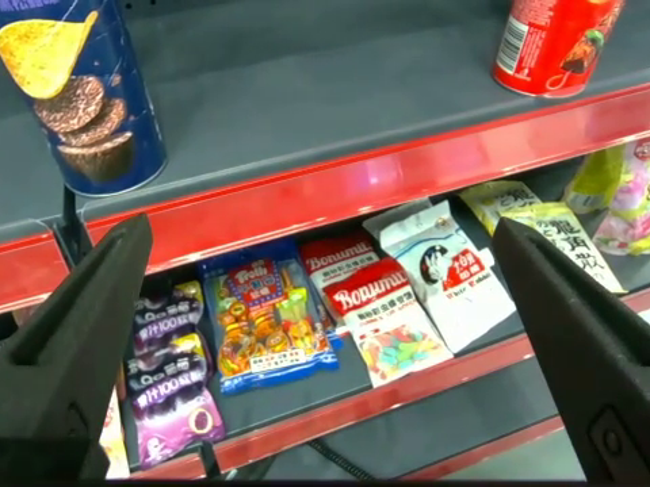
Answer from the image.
point <413, 137> vs point <366, 405> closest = point <413, 137>
range to point <280, 106> = 12.8 inches
deeper object, point <122, 25> vs point <130, 456> = point <130, 456>
